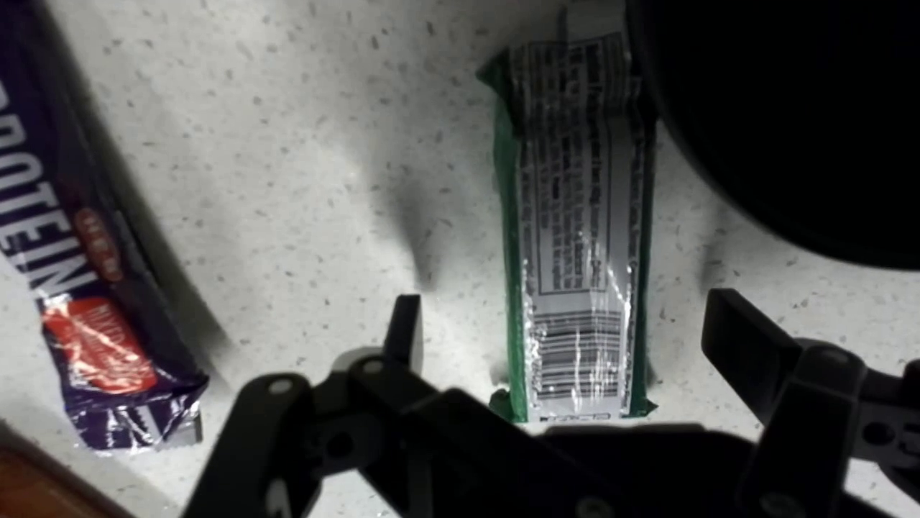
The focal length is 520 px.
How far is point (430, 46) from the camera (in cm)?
14.3
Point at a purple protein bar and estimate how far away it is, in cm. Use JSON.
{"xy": [108, 288], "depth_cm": 15.1}
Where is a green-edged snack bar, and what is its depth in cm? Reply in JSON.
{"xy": [574, 237], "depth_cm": 14.1}
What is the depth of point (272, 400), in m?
0.101
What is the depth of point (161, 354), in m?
0.163
